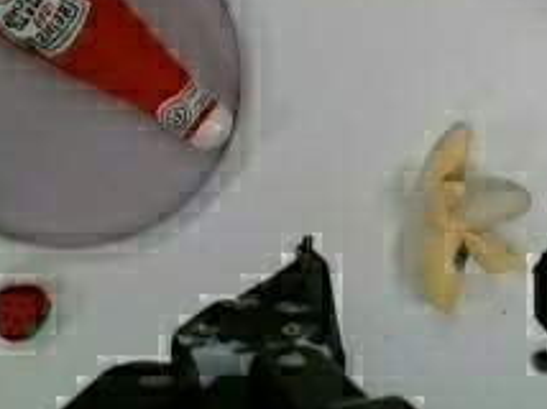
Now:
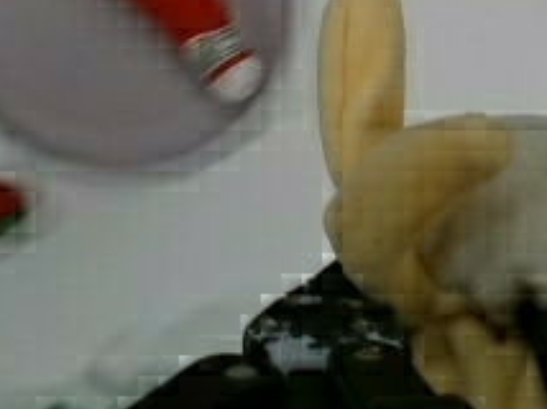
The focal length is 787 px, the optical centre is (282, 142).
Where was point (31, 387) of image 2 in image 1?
out of view
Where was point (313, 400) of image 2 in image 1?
on the gripper
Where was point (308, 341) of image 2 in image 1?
on the gripper
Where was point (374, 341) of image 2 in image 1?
on the gripper
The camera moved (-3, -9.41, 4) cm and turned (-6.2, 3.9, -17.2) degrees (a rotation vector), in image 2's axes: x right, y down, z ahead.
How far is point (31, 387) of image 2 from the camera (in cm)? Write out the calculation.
Same point in image 1: out of view, so can't triangulate
Depth: about 54.4 cm
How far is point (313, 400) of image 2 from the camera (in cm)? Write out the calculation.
Same point in image 1: it moves with the camera, so can't triangulate
Depth: about 10.8 cm
